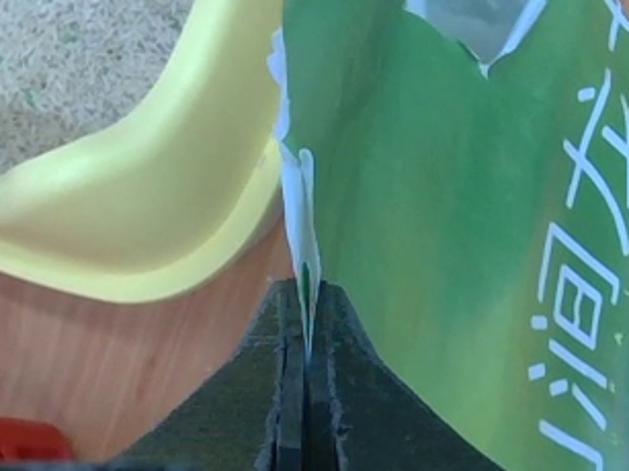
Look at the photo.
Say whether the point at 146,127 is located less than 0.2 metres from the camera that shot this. No
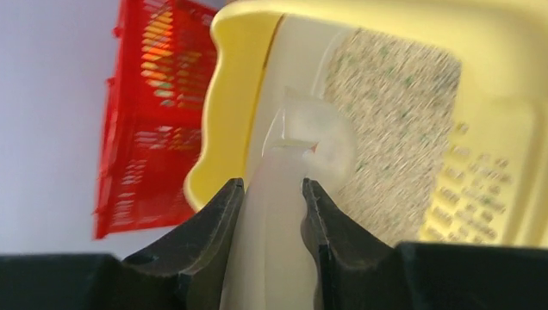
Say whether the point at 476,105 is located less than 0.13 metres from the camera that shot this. No
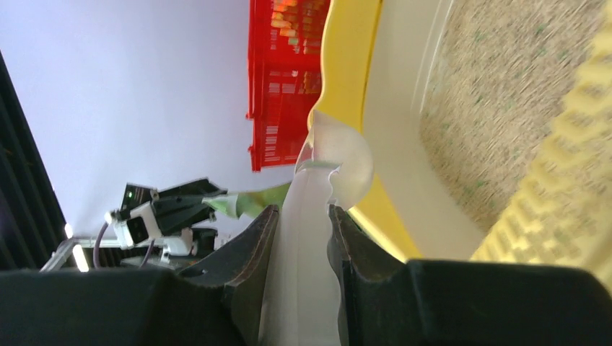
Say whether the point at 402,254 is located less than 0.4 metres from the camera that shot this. Yes
